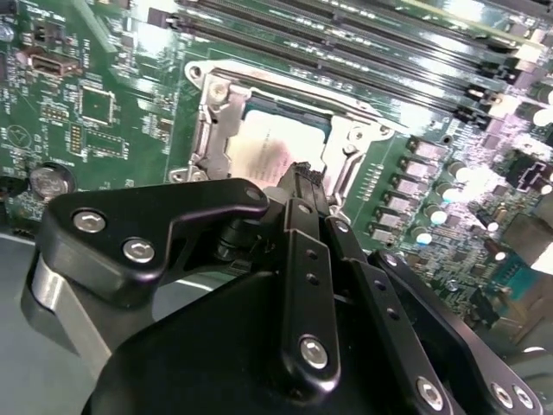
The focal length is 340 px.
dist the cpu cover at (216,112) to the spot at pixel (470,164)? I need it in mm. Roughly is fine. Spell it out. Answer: one hundred thirty-one millimetres
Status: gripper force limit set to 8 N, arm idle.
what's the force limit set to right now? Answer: 8 N
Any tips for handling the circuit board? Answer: Hold it by the edges, stay static-safe.
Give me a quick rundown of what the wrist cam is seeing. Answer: A black gripper with silver screws is held over a green circuit board. Beyond the fingers there's a metal-framed CPU socket with a processor in it, and long dark slots run along the top. Some small parts and bright glare are visible on the right.
